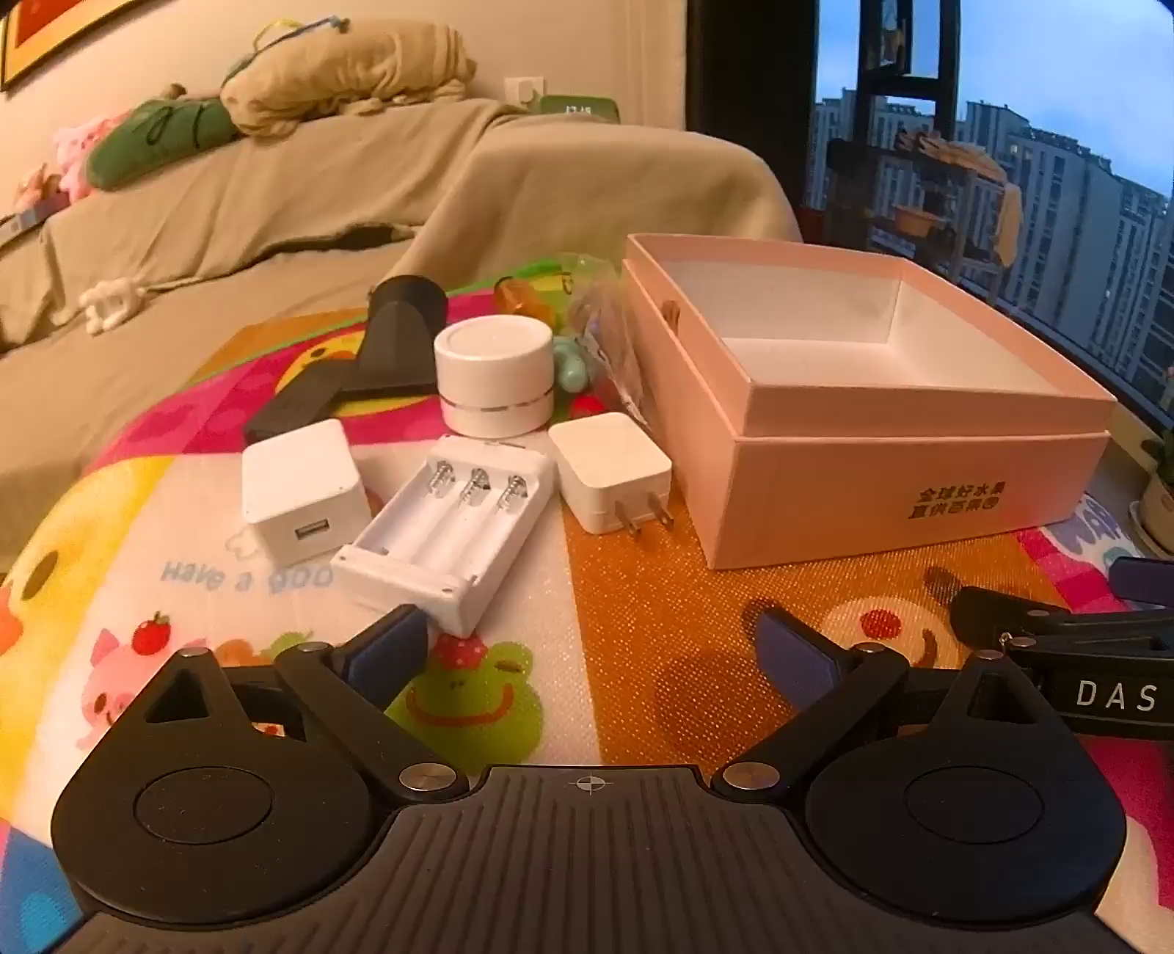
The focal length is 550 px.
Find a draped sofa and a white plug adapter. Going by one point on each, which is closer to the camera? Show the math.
Draped sofa: pixel (293, 205), depth ≈ 80.7 cm
White plug adapter: pixel (613, 473), depth ≈ 18.1 cm
Compare the depths: 18.1 < 80.7
Answer: white plug adapter
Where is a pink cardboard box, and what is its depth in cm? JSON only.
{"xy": [866, 418], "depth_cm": 14.2}
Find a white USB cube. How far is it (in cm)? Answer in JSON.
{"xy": [304, 493], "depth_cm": 16.8}
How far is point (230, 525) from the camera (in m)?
0.182
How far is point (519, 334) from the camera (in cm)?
23.1
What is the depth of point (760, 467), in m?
0.147
